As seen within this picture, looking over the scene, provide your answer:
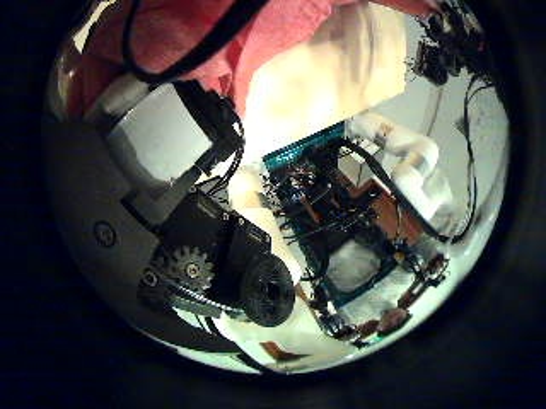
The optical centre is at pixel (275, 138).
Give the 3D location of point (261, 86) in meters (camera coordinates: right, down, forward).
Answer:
(-0.026, -0.102, 0.242)

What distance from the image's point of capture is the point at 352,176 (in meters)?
1.20

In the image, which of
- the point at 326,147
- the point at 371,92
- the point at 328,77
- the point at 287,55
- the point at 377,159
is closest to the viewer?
the point at 287,55

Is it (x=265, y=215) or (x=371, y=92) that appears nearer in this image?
(x=265, y=215)

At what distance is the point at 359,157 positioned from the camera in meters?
1.04

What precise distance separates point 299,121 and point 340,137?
238mm

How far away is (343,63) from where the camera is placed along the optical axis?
0.891 feet

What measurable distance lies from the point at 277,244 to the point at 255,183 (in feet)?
0.49

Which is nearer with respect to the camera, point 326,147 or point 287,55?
point 287,55

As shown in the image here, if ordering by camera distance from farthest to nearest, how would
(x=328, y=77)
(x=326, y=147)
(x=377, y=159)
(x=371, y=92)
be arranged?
1. (x=377, y=159)
2. (x=326, y=147)
3. (x=371, y=92)
4. (x=328, y=77)

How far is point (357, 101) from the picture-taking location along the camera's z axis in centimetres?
34.7

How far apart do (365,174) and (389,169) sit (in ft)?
1.08

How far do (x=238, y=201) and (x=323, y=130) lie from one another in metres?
0.33

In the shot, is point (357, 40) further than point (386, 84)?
No

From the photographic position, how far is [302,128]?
0.33 meters

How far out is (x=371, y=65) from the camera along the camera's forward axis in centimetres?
29.9

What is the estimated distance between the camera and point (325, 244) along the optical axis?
53.3 centimetres

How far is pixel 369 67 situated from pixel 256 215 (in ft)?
1.61

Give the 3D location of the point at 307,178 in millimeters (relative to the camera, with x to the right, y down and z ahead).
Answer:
(170, 207, 639)

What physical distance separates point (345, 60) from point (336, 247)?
32.25 inches

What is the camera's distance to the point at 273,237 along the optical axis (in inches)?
7.71

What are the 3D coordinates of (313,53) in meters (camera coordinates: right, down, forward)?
(0.081, -0.181, 0.239)

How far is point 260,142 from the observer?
304mm
